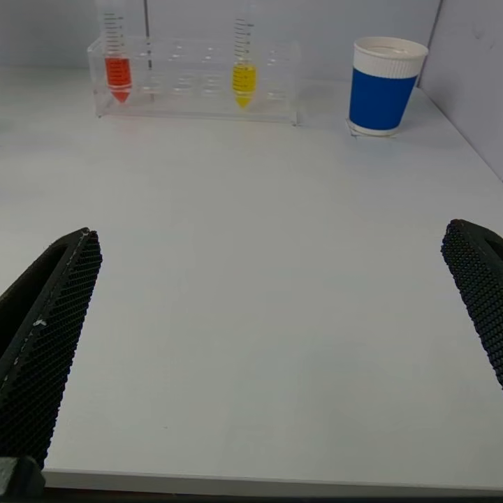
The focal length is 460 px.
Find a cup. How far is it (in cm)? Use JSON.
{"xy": [390, 56], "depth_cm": 45.4}
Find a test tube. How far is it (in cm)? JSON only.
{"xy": [117, 56], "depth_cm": 51.4}
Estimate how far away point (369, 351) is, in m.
0.27
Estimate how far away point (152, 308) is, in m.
0.29
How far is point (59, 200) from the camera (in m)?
0.39
